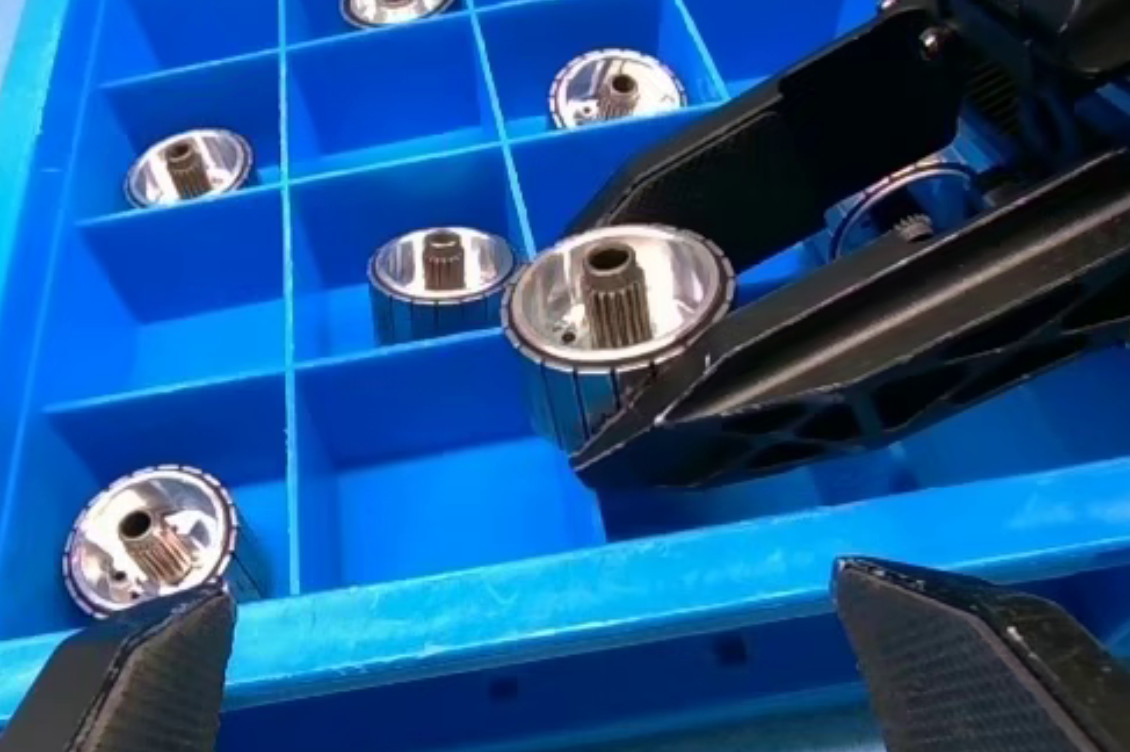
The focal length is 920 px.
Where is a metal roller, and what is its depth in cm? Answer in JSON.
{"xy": [616, 300], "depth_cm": 13.4}
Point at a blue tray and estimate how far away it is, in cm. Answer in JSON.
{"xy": [467, 609], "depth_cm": 11.9}
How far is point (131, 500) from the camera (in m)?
0.176
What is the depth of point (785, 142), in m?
0.151
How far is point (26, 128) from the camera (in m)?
0.201
